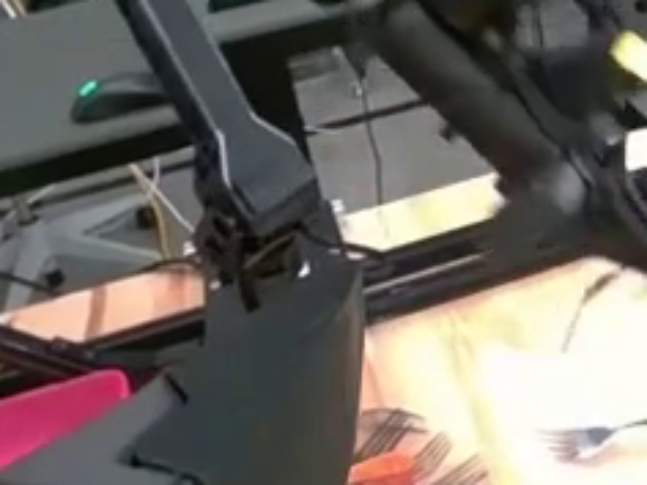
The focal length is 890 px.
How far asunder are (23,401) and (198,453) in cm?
65.5

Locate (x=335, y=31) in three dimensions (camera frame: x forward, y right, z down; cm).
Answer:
(104.5, 1.6, -24.9)

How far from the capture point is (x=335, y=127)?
3.083 metres

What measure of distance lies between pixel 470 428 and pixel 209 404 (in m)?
0.569

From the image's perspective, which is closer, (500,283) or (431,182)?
(500,283)

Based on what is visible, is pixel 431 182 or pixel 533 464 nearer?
pixel 533 464

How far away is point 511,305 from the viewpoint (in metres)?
0.716

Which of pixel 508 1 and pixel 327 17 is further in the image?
pixel 327 17

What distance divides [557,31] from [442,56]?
61 millimetres

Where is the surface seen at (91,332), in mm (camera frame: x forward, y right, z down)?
(835, -193, 75)

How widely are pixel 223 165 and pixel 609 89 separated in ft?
1.019

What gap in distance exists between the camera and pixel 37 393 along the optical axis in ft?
2.249

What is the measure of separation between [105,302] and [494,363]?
383 mm

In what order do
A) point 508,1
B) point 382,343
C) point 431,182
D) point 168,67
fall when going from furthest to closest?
point 431,182
point 382,343
point 168,67
point 508,1

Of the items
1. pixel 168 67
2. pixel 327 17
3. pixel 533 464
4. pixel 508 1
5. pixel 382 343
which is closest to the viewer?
pixel 508 1

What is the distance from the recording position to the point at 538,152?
445mm

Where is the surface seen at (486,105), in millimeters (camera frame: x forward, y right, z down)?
(443, 83, -70)

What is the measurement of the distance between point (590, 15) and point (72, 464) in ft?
1.316

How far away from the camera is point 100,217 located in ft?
9.066

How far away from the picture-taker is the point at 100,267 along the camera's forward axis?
8.224 ft

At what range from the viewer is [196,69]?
64.9 centimetres

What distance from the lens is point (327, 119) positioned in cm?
314.4

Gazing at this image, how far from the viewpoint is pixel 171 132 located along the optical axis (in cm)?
107.0
